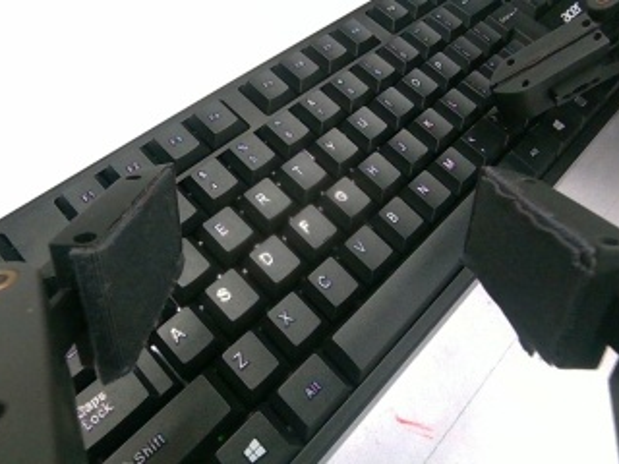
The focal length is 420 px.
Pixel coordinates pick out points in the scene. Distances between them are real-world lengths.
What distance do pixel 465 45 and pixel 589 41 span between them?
0.190 feet

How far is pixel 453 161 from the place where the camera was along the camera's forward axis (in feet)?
0.577

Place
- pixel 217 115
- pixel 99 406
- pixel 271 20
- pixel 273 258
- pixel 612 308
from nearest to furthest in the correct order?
pixel 612 308 < pixel 99 406 < pixel 273 258 < pixel 217 115 < pixel 271 20

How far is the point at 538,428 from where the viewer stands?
0.150 metres

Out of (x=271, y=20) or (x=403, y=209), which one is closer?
(x=403, y=209)

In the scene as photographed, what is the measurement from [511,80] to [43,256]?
18.8 centimetres

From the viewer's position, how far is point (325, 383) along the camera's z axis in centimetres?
12.9

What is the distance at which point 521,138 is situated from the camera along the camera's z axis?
0.194m

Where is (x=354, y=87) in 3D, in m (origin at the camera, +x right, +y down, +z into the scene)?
(0.020, -0.063, 0.184)

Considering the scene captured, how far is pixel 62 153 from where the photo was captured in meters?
0.169

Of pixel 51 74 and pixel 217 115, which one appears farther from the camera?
pixel 51 74

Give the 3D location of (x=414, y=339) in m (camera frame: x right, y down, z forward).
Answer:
(0.036, 0.037, 0.145)

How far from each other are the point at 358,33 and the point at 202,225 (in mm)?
122

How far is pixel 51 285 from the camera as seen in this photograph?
73mm

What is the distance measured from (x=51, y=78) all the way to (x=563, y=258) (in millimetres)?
211

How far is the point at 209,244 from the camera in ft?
0.476

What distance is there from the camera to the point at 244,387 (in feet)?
0.412

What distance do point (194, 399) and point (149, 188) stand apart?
0.214ft

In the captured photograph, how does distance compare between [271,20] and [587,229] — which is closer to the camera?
[587,229]

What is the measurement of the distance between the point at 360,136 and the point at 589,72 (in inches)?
3.53

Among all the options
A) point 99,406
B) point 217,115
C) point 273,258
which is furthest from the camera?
point 217,115

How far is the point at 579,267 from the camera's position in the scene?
2.89 inches

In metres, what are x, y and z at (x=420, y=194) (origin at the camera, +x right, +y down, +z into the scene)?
(0.043, -0.015, 0.166)
